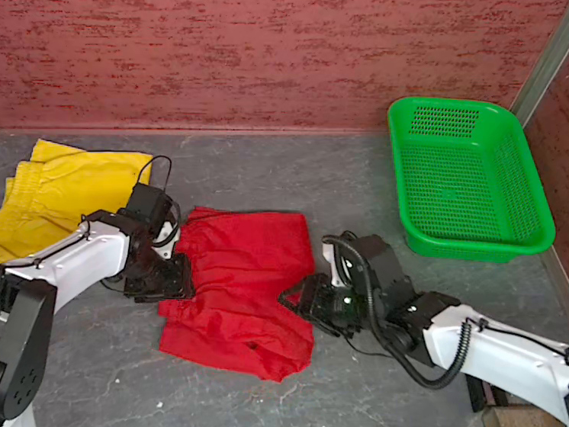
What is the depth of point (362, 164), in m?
1.197
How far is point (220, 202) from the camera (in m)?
1.128
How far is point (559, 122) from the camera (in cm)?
110.1
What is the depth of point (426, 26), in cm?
105.9
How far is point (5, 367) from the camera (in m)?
0.486
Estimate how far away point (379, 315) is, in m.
0.686
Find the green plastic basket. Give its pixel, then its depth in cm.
(467, 180), 115.2 cm
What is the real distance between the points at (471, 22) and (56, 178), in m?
0.861
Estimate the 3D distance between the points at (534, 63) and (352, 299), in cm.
71.3
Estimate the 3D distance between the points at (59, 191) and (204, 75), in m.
0.376
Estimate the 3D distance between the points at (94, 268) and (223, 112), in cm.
67.1
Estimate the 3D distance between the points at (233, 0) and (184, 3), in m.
0.092
